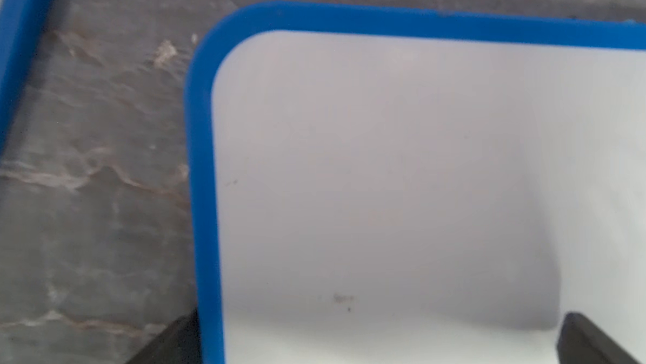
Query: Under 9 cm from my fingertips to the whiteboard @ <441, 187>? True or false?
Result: true
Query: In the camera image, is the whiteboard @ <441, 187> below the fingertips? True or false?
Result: false
